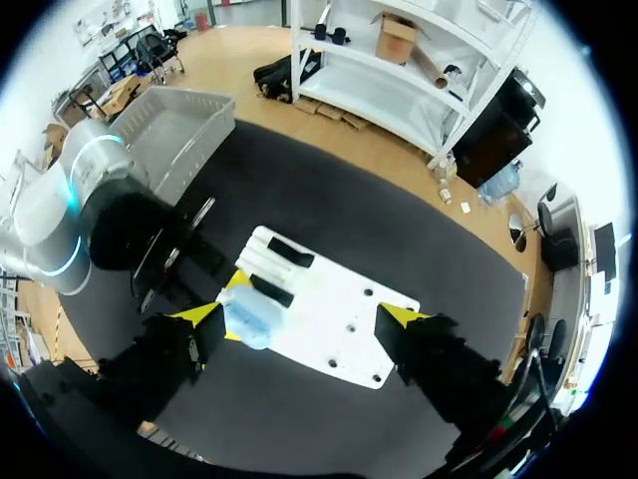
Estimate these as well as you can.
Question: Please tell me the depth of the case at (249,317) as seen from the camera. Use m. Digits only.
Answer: 0.141

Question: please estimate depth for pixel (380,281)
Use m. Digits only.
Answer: 0.314

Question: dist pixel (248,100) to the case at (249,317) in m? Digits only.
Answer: 1.762

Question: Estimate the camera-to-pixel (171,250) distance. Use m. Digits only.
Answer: 0.158

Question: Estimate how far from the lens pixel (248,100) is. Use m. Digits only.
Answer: 1.420

